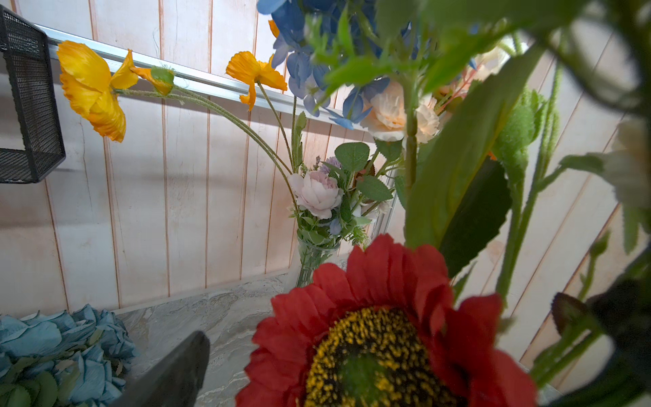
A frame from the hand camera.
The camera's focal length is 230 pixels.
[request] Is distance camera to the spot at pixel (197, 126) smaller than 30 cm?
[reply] No
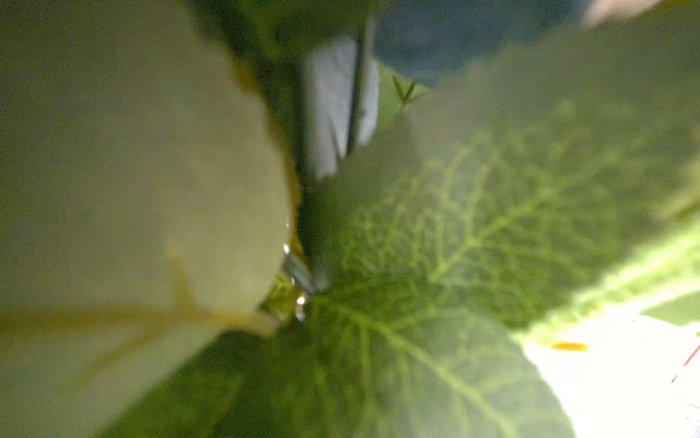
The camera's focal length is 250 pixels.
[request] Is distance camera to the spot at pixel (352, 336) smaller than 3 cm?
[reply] No
